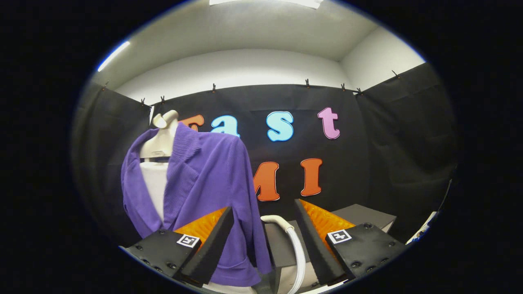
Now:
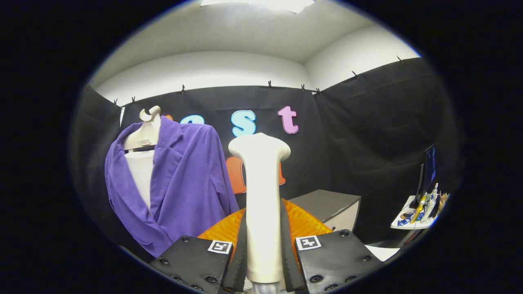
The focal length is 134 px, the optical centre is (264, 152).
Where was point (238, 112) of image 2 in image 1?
[273, 114]
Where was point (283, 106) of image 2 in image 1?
[324, 107]
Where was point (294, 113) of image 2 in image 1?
[335, 116]
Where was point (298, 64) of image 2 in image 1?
[334, 62]
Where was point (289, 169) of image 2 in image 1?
[327, 178]
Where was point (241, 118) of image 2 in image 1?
[277, 120]
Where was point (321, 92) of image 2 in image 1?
[363, 92]
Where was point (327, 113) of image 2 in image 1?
[369, 116]
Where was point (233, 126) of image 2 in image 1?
[269, 129]
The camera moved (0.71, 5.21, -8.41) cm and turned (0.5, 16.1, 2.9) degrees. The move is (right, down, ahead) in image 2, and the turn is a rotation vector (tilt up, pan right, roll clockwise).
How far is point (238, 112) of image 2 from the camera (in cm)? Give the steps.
Same point in image 1: (273, 114)
Lens distortion: too large to triangulate
Estimated depth ≈ 105.3 cm
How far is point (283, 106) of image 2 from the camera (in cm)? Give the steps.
Same point in image 1: (324, 107)
Lens distortion: too large to triangulate
Estimated depth ≈ 118.6 cm
